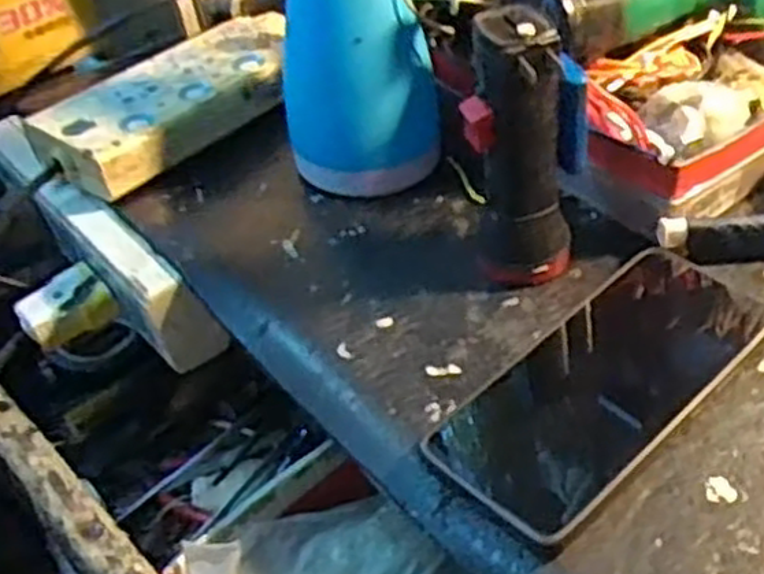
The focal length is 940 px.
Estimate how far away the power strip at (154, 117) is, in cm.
55.6
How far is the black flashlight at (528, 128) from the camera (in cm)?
42.8
